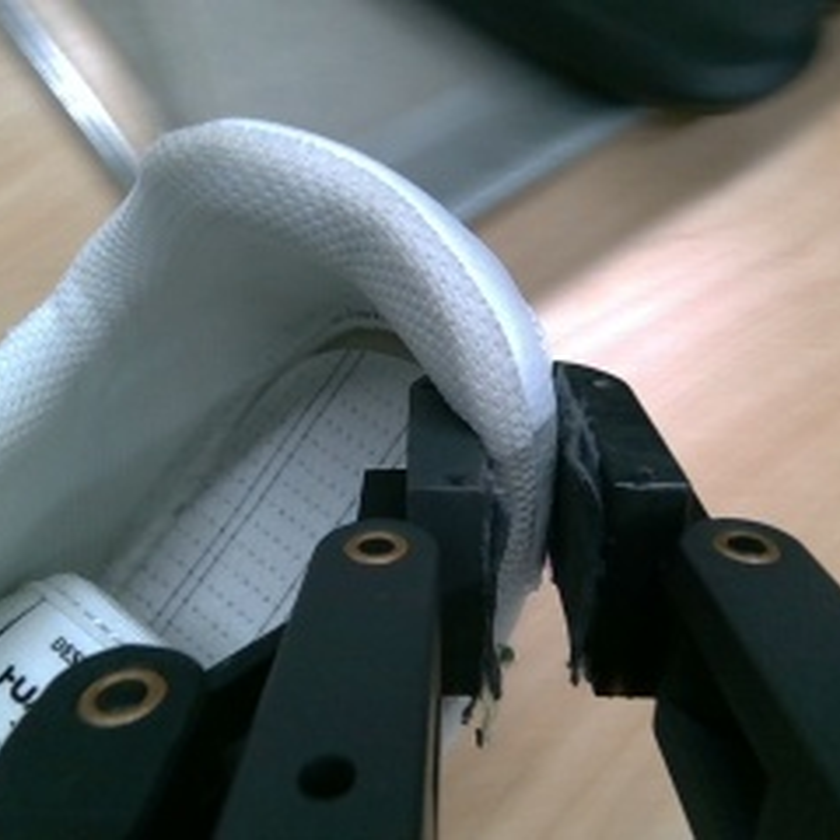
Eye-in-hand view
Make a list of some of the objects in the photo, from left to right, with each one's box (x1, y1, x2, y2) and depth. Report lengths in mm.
black plastic object: [217, 522, 438, 840]; 61 mm
black plastic object: [550, 364, 707, 696]; 90 mm

